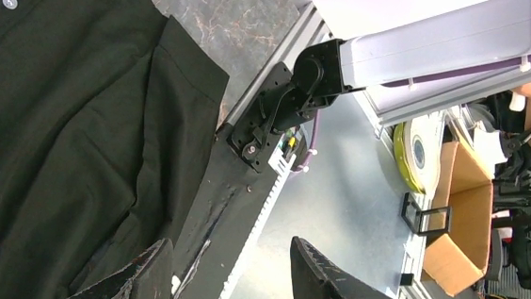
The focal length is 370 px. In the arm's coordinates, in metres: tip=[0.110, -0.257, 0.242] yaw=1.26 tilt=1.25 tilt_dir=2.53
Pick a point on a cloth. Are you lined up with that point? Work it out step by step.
Cloth: at (73, 107)
Where the gripper would land if lowered straight down: (62, 268)
Gap right in the picture ≈ -0.003 m
Gap up in the picture ≈ 0.150 m
Picture right, in the arm's axes = (cos(yaw), sin(yaw)) = (cos(1.26), sin(1.26)) = (0.306, 0.952)
Picture up, in the arm's axes = (-sin(yaw), cos(yaw)) = (-0.952, 0.306)
Move = gap right × picture right + gap up × picture up = -0.003 × (0.306, 0.952) + 0.150 × (-0.952, 0.306) = (-0.144, 0.043) m
Goal = tip + move = (0.110, -0.257) + (-0.144, 0.043) = (-0.034, -0.214) m
Distance to move = √((-0.144)² + 0.043²) = 0.150 m
Lined up (within 0.02 m)? 0.150 ≥ 0.02, so no
